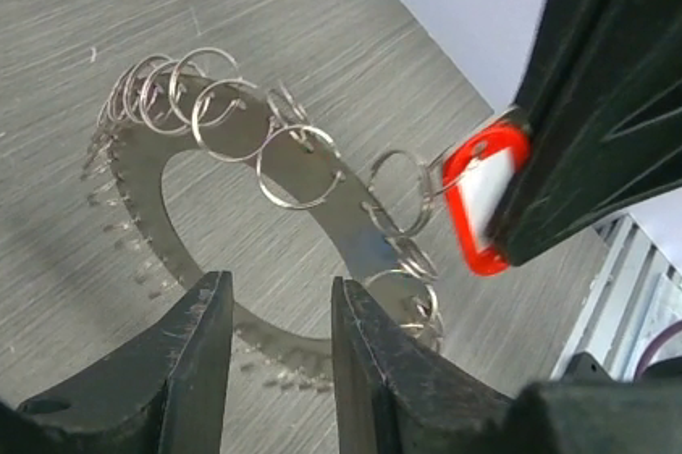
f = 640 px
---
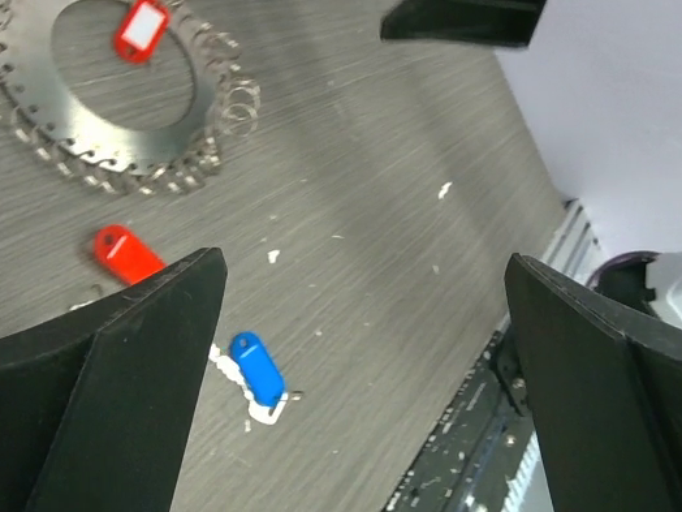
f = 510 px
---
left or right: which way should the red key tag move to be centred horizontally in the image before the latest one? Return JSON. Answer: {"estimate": "left"}
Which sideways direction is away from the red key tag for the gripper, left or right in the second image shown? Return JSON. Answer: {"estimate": "right"}
